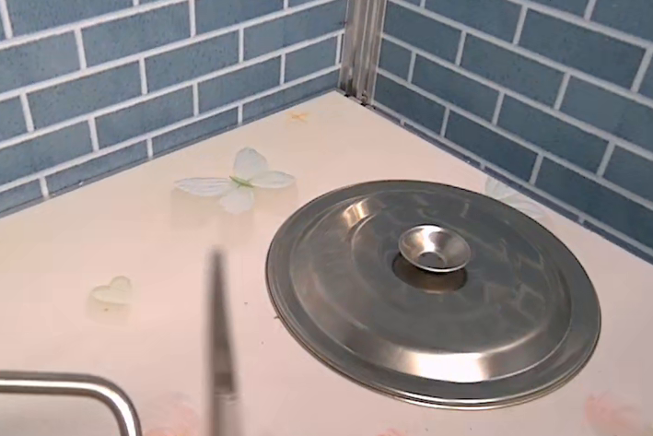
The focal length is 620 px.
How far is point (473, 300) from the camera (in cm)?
46.8
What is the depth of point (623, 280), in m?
0.51
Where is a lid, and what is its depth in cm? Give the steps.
Position in the image: (427, 290)
Endpoints: (272, 244), (595, 343)
Span in pixels = sqrt((595 - 272)^2 + (343 - 244)^2) = 338 px
Physical span ≈ 25.6 cm
Distance from the camera = focal length * physical span / span in pixels = 620 * 25.6 / 338 = 47.0 cm
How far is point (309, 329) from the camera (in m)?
0.46
